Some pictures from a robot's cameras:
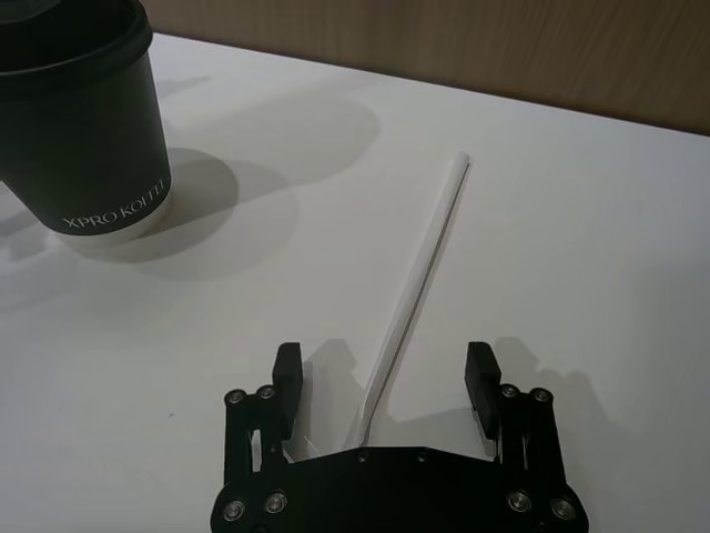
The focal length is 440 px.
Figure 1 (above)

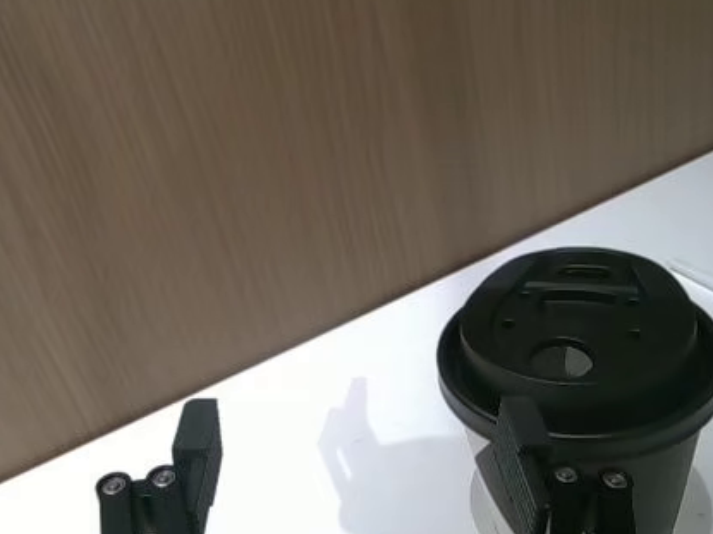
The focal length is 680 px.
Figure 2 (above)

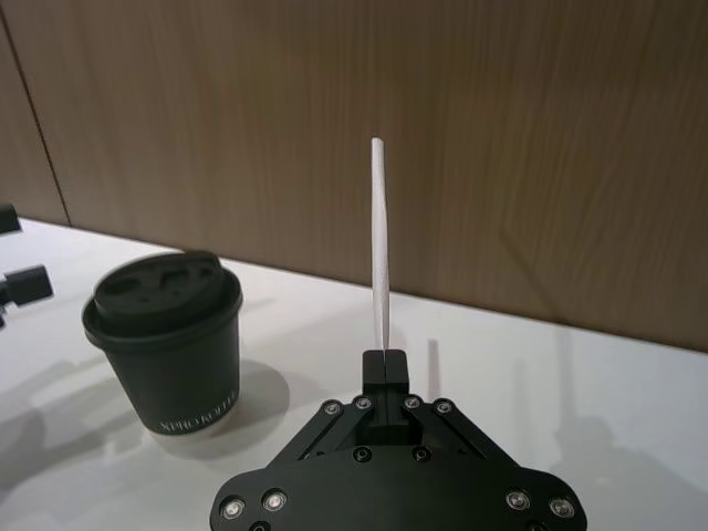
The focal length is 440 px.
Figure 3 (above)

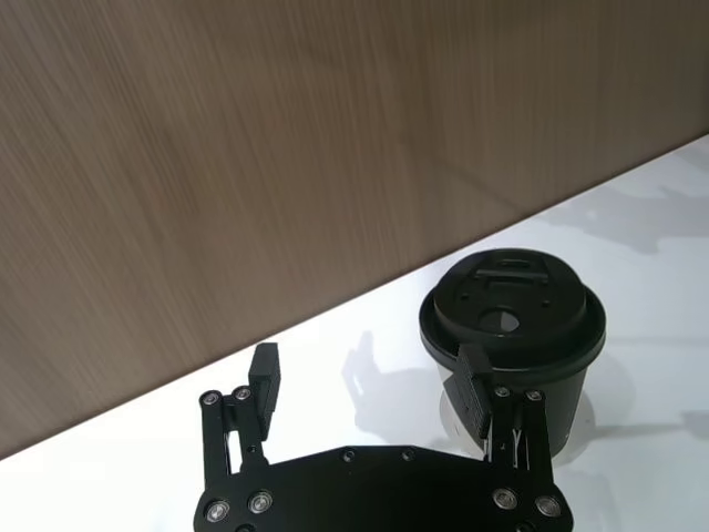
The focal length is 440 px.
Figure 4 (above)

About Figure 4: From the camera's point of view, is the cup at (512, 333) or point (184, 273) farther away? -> Point (184, 273)
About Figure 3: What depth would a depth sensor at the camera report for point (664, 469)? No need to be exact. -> Roughly 24 centimetres
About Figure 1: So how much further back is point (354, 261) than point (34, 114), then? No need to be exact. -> Roughly 7 centimetres
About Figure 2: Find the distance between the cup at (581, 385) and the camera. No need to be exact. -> Roughly 19 centimetres
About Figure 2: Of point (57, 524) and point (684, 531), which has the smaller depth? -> Point (684, 531)
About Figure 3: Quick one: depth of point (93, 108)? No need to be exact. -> Roughly 47 centimetres
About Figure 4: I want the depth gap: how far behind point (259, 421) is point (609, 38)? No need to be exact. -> Roughly 30 centimetres
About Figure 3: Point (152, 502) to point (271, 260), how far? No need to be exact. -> Roughly 30 centimetres
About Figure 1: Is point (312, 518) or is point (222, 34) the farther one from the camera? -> Point (222, 34)
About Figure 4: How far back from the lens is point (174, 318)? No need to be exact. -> Roughly 36 centimetres
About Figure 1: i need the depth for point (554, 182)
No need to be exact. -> Roughly 27 centimetres
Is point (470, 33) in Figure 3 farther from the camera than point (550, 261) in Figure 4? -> Yes
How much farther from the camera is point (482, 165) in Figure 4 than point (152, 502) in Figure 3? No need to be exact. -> 22 centimetres
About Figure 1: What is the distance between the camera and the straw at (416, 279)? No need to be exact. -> Roughly 22 centimetres
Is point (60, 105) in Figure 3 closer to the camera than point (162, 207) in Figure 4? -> No
